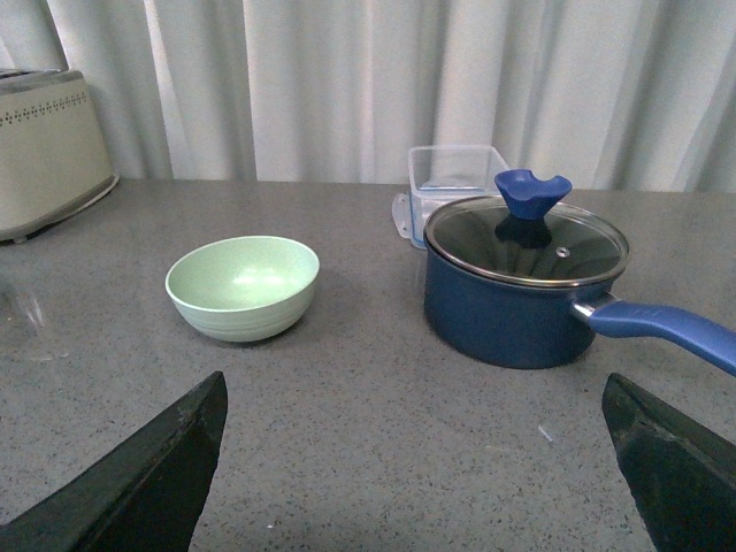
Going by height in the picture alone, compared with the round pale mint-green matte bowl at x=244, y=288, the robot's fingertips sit lower.
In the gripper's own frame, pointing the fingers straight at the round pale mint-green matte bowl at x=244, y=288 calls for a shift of 0.14 m left and 0.17 m down.
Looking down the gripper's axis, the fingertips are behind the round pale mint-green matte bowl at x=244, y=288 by 0.32 m.
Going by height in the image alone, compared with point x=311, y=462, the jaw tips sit higher.
